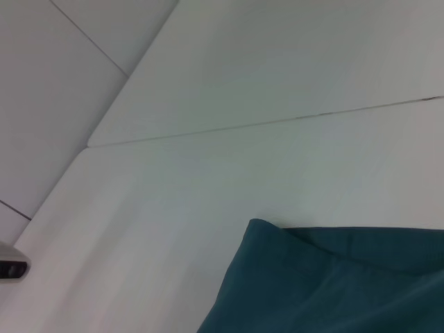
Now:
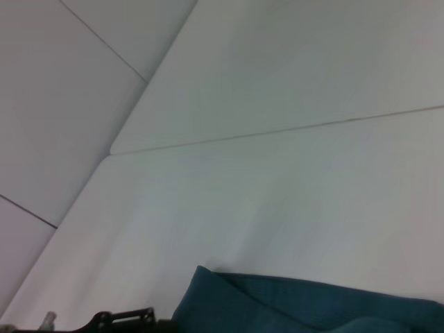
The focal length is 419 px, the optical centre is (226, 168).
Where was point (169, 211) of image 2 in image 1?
[144, 202]
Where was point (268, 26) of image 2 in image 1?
[248, 23]
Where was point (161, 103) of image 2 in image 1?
[141, 97]
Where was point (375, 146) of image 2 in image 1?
[344, 139]
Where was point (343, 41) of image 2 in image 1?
[318, 40]
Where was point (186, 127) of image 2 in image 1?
[165, 120]
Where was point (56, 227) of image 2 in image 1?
[30, 219]
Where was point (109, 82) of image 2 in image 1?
[88, 74]
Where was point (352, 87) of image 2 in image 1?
[325, 83]
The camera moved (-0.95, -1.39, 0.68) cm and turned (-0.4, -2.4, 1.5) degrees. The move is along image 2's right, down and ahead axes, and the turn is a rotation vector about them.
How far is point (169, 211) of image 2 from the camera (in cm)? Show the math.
Match in image 1: (144, 202)
Lens distortion: small
Without the rotation = (144, 202) rotated by (0.4, 2.4, -1.5) degrees = (163, 201)
Shift in y = 201 - 211 = -10 px
Pixels from centre = 201 - 168 = 33 px
Depth = (focal length * move down - pixels from centre * move ahead) / shift = (419 * (-1.39) - 33 * 0.68) / (-10) = (-582.41 - 22.44) / (-10) = -604.85 / (-10) = 60.5 cm
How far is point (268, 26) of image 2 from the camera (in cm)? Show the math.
Match in image 1: (248, 23)
Lens distortion: small
Without the rotation = (248, 23) rotated by (0.4, 2.4, -1.5) degrees = (262, 19)
Shift in y = 19 - 26 = -7 px, too small to triangulate
Depth ≈ 73.7 cm
